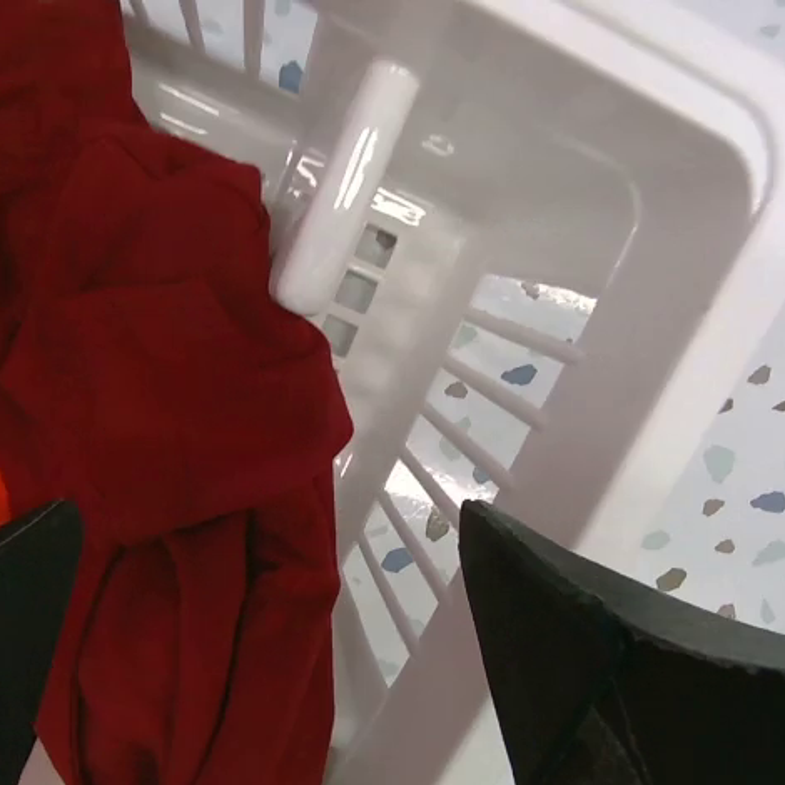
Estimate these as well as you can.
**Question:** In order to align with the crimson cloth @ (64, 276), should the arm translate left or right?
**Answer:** Left.

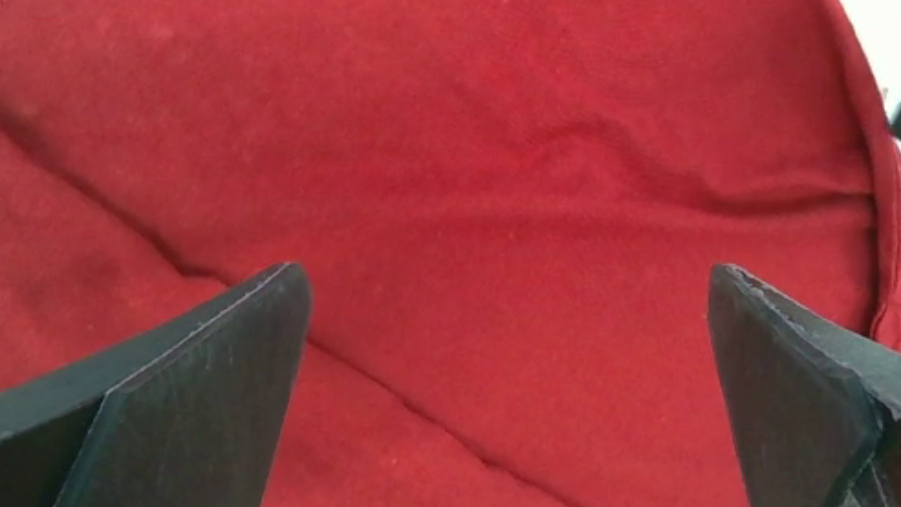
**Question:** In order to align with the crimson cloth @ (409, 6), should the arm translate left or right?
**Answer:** Left.

